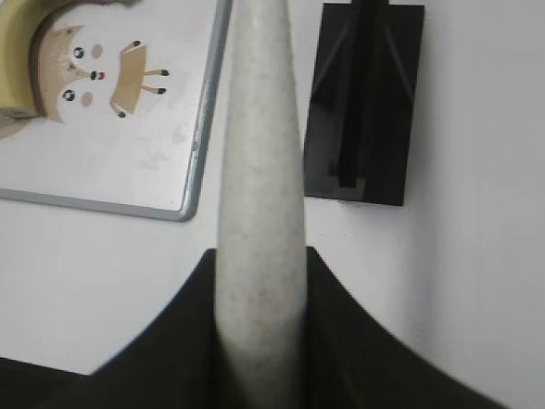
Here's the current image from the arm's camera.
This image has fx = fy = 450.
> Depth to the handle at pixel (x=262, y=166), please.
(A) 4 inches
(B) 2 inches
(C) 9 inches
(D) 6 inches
(A)
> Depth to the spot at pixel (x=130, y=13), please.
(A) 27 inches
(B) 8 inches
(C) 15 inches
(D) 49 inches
(C)
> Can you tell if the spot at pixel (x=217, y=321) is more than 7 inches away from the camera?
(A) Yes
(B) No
(B)
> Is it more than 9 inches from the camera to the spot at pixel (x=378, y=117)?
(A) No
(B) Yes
(B)
